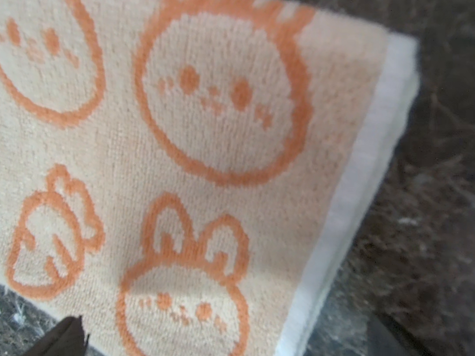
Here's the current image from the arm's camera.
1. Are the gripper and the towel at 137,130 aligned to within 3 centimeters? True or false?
False.
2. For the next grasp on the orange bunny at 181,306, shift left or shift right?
Left.
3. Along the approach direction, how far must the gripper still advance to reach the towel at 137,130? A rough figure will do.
0.02 meters.
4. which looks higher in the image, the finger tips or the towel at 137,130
The towel at 137,130.
